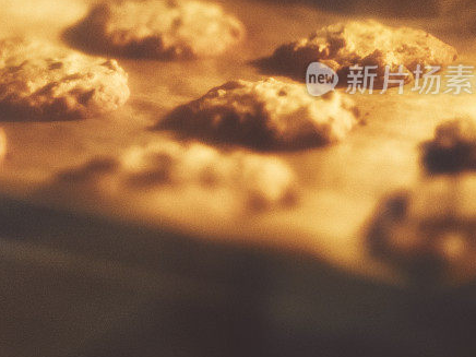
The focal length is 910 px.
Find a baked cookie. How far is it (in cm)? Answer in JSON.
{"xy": [190, 178], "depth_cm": 26.6}
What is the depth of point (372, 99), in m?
0.29
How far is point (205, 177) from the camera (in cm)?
26.6
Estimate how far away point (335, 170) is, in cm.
27.0
